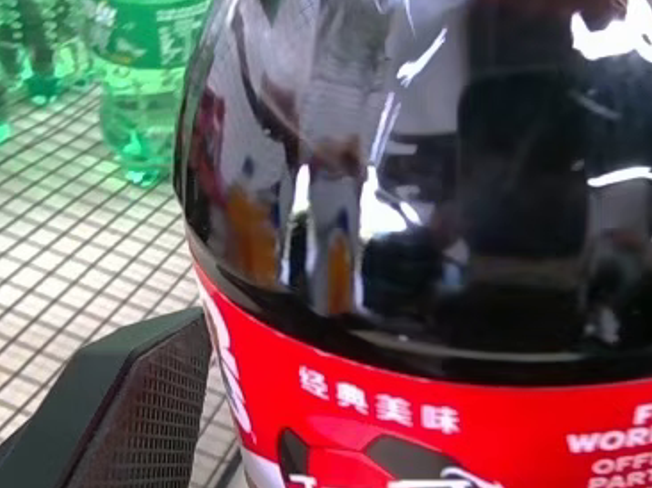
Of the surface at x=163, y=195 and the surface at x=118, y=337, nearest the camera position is the surface at x=118, y=337.
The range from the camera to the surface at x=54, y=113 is 41.1 centimetres.
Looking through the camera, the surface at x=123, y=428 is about 7.0 centimetres away.
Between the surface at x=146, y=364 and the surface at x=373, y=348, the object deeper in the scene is the surface at x=146, y=364.
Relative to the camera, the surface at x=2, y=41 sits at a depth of 37.5 centimetres.
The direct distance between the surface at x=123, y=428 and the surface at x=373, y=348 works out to 3.1 centimetres.
